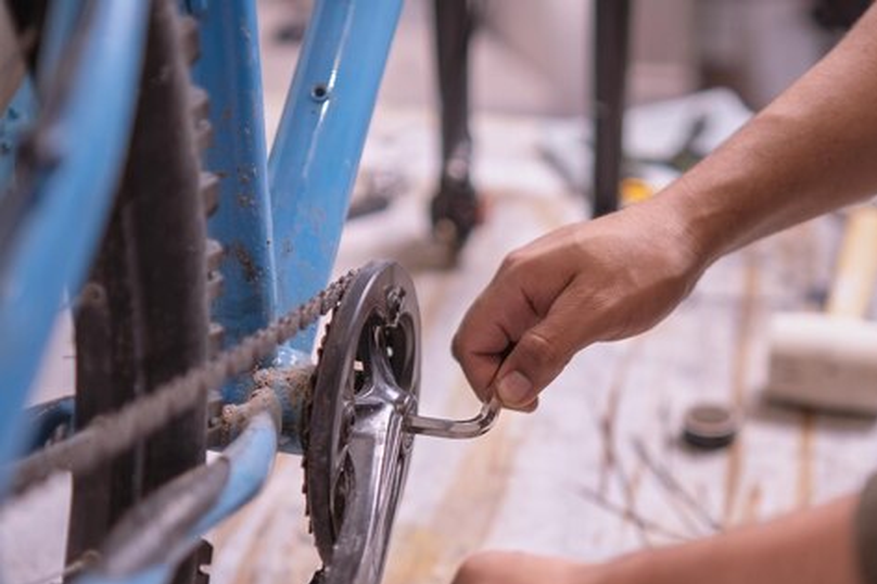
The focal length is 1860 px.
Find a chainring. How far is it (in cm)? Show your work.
Position in the image: (351, 377)
Opposite edges: (325, 562), (392, 266)
Size in pixels = √((392 - 325)² + (562 - 266)²) = 303 px
Actual size ≈ 14.5 cm
Distance from the camera = focal length × actual size / size in pixels = 1860 × 14.5 / 303 = 89.0 cm
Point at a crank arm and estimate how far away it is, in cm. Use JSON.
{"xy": [343, 579], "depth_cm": 81.7}
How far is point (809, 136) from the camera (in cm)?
97.9
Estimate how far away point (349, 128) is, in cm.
101.8
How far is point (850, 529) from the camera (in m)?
0.659
